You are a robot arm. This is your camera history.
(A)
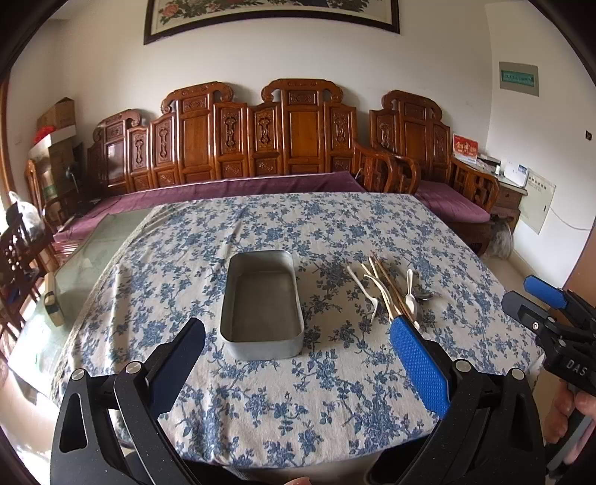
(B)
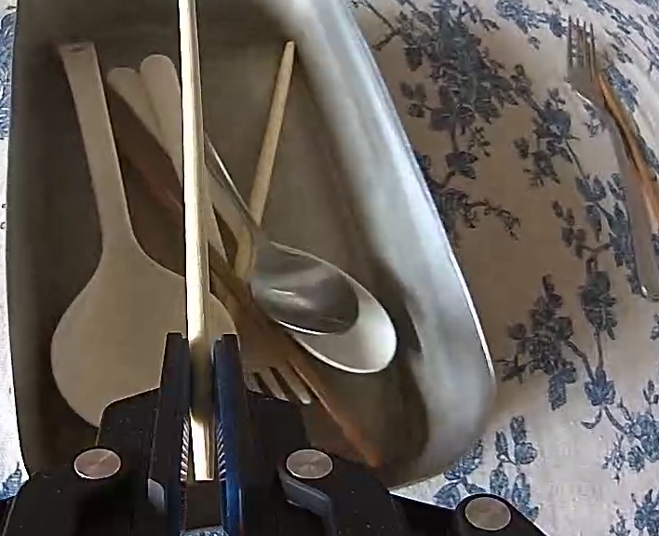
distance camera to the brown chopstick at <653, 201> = 28.8 centimeters
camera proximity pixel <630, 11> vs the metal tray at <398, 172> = the metal tray at <398, 172>
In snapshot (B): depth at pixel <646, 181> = 29.3 centimeters
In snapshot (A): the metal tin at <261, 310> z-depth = 39.8 centimeters
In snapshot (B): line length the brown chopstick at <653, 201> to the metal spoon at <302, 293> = 22.9 centimeters
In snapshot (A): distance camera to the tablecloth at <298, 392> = 27.8 centimeters
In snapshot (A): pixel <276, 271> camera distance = 47.6 centimeters
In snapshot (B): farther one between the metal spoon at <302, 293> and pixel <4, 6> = pixel <4, 6>
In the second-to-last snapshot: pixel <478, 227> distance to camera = 102.8 centimeters
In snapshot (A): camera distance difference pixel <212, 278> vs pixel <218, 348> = 13.2 centimeters
